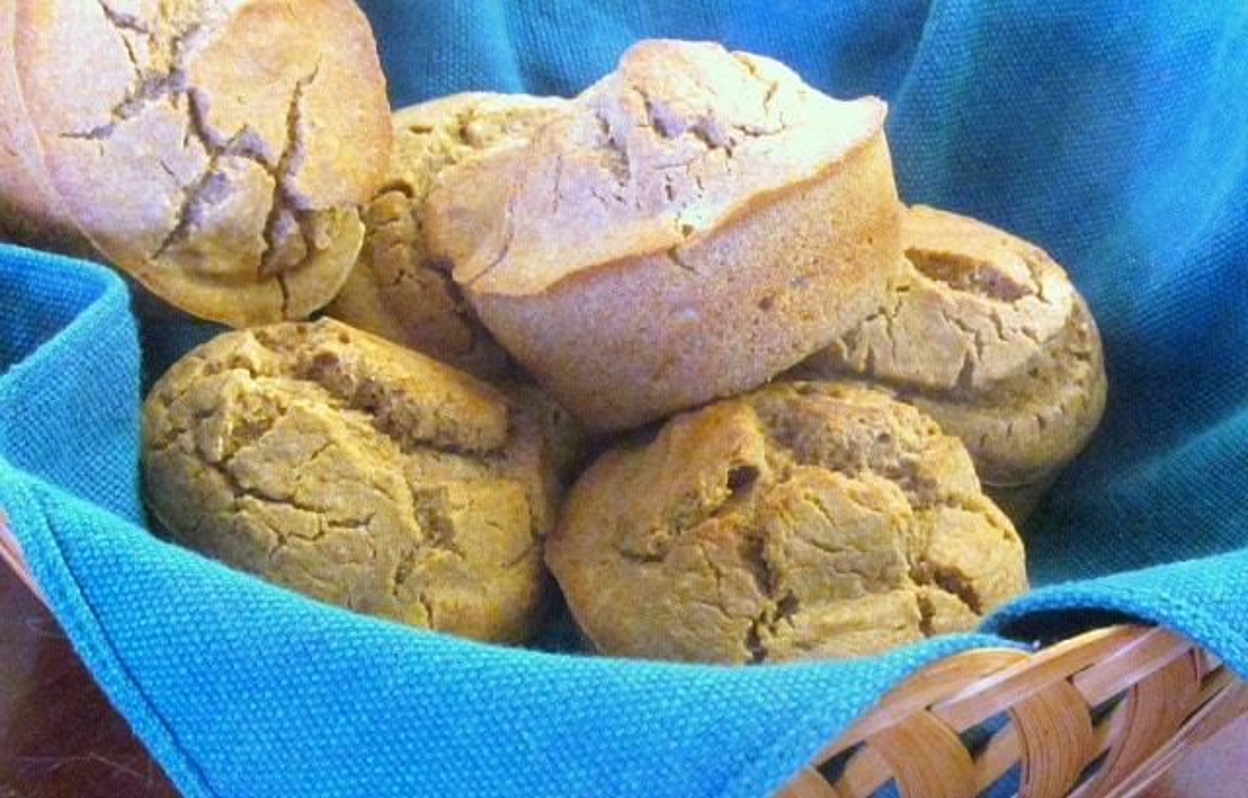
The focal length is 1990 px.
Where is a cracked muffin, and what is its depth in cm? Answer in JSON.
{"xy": [780, 533], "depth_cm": 30.5}
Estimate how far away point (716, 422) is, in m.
0.317
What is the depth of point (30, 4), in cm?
31.6
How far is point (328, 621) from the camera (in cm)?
25.7
